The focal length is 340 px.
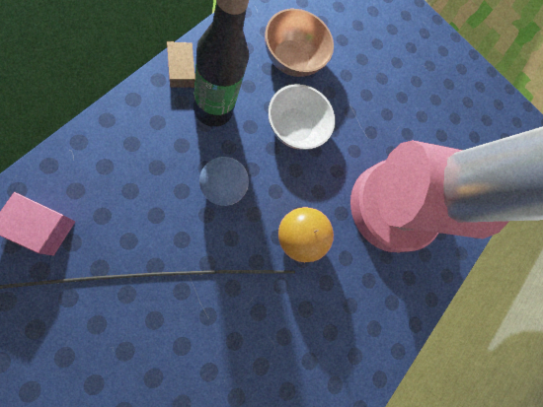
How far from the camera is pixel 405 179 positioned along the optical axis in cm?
42.6

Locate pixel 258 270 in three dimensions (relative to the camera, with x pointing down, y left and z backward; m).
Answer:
(0.094, 0.019, -0.478)

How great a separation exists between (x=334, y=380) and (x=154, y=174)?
38.1 cm

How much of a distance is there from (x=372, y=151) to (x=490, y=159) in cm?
24.6

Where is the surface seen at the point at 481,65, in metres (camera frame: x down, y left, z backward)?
(-0.267, -0.404, -0.668)

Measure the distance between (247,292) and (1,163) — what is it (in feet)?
2.694

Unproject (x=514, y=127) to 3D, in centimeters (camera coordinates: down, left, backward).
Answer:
(-14.3, -45.8, -65.6)

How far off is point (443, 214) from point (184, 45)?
42.3 cm

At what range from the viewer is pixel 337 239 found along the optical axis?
1.709 ft

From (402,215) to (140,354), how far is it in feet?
1.209

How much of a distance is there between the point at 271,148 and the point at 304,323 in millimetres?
263

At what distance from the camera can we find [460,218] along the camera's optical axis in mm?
392

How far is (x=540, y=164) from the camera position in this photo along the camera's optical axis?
0.923 ft

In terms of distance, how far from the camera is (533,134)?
0.987 ft

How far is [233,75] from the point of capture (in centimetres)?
38.3

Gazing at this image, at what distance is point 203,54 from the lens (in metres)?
0.366

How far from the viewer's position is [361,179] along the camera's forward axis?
20.59 inches

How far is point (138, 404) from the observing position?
0.413 meters
